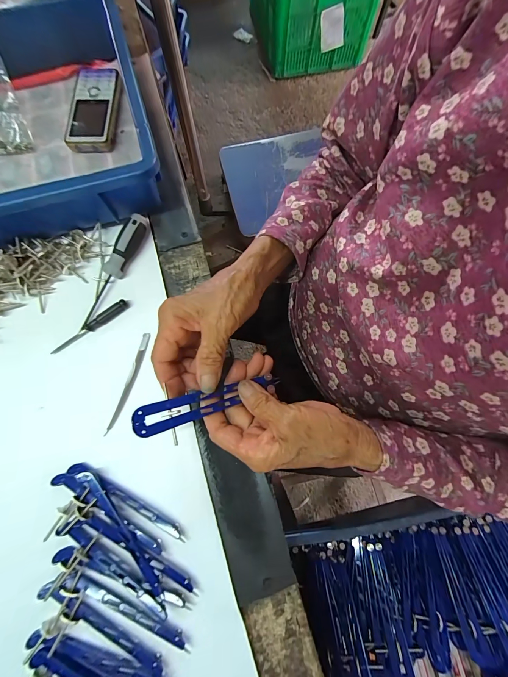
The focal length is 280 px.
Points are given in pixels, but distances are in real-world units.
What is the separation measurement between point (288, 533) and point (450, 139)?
40.7 centimetres

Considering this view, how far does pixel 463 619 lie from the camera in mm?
322

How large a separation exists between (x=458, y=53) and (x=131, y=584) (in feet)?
1.411

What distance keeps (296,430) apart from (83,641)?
25.1 centimetres

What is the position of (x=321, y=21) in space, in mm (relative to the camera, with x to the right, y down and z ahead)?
(277, -1316, 1132)

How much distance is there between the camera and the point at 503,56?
0.133 metres

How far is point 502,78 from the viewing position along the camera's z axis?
12.6cm

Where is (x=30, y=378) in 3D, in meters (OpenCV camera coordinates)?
(-0.236, 0.041, 0.298)

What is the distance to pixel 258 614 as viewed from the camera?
0.800 ft

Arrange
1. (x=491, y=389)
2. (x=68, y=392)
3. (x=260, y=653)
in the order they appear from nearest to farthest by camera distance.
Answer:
(x=491, y=389) < (x=260, y=653) < (x=68, y=392)

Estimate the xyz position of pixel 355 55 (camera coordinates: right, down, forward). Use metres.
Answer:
(0.498, -1.397, 1.346)

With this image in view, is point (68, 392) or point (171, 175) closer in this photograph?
point (68, 392)

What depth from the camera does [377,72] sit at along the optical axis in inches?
8.17

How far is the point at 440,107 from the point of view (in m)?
0.162

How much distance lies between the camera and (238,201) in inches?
39.16

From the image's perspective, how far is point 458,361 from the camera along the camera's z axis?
0.567 feet

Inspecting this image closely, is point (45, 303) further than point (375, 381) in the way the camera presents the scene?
Yes

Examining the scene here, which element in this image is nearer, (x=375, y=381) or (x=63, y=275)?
(x=375, y=381)

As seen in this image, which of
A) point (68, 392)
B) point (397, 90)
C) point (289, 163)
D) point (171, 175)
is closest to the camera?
point (397, 90)

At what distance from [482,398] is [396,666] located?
0.334m

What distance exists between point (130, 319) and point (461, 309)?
0.994 ft

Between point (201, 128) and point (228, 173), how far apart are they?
0.480 meters

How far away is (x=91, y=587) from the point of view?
245mm
